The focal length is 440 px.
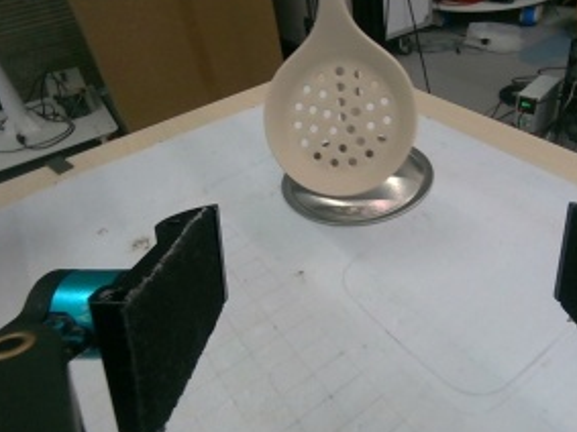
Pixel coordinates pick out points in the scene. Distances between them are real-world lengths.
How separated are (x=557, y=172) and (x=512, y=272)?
0.144 metres

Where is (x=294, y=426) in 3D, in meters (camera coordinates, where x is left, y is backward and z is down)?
(-0.004, -0.255, 0.121)

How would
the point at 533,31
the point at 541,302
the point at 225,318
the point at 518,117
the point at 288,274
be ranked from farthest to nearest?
the point at 533,31
the point at 518,117
the point at 288,274
the point at 225,318
the point at 541,302

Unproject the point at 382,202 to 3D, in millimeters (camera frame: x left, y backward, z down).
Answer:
(-84, -387, -12)

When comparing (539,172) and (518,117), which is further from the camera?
(518,117)

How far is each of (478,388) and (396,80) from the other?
195mm

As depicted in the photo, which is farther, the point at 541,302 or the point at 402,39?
the point at 402,39

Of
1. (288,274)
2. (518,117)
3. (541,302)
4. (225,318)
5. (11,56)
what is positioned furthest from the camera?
(11,56)

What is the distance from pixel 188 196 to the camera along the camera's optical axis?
18.13 inches

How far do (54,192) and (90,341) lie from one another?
1.632 ft

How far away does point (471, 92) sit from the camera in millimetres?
1937

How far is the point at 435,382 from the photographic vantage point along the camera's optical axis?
0.256 m

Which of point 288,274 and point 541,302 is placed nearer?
point 541,302

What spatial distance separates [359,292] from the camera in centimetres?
32.1

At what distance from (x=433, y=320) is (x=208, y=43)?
5.917 feet

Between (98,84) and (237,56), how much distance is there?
0.850 metres

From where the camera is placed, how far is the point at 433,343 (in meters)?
0.276

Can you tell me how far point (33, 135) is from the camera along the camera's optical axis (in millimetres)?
2043

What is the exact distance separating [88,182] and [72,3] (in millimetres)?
1393

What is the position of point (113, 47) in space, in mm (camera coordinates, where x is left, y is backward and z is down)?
(643, -1729, -626)

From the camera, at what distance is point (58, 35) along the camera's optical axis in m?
2.281

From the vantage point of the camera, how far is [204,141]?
551 millimetres

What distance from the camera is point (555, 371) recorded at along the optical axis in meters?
0.244
